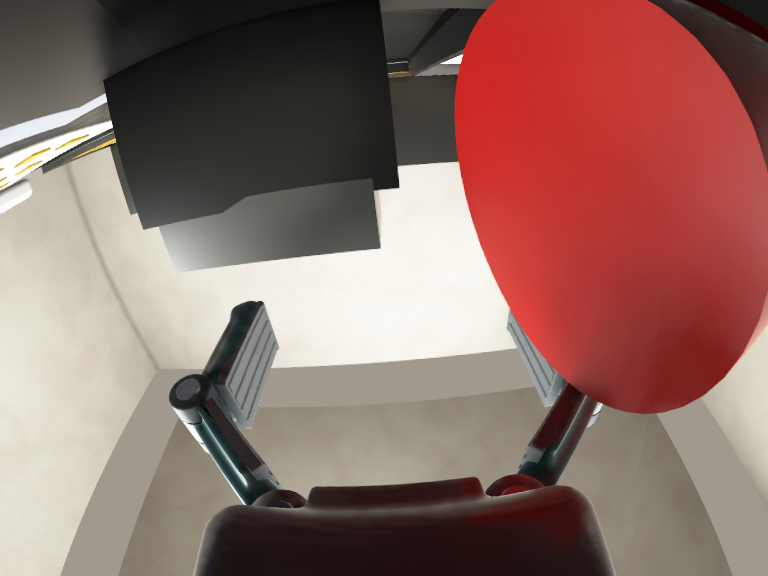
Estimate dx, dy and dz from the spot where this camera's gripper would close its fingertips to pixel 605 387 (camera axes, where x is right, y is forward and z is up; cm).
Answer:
(4.7, -7.0, -1.2)

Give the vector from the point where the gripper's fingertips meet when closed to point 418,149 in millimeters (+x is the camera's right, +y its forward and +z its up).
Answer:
(93, 782, 394)

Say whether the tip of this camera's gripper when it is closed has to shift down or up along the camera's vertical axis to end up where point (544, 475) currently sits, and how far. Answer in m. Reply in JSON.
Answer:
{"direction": "down", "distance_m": 0.033}

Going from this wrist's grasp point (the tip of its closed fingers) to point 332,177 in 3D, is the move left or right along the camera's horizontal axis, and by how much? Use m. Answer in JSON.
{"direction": "left", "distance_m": 0.022}

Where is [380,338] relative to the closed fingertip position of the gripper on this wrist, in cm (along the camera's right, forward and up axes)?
(-2.5, 210.2, -31.4)

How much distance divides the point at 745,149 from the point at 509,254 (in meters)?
0.072

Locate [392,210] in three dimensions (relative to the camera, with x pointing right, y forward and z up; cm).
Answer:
(4.4, 178.2, 40.0)

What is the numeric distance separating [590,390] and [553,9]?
3.17 inches

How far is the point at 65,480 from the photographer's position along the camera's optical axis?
124.2 cm

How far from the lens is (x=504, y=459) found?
2182 millimetres

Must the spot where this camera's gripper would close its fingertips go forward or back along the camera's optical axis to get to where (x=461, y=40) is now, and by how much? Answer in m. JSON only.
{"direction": "forward", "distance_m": 0.041}

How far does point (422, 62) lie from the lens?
1.211 feet

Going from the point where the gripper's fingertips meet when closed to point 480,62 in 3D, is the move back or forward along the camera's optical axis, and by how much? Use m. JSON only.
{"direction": "back", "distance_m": 0.068}

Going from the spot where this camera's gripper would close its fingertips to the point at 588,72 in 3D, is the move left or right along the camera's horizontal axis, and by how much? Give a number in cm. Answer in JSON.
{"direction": "right", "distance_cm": 3.0}

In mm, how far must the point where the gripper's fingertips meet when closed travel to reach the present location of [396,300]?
1947

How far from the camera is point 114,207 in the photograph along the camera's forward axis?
5.610 feet

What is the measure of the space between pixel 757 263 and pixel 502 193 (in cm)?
6.5

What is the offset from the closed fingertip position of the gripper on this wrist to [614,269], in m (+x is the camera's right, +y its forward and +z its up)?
(0.039, -0.082, 0.014)

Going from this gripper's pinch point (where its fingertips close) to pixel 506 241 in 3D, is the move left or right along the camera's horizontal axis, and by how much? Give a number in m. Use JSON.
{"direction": "right", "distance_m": 0.032}

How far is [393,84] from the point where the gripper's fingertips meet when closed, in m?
0.877
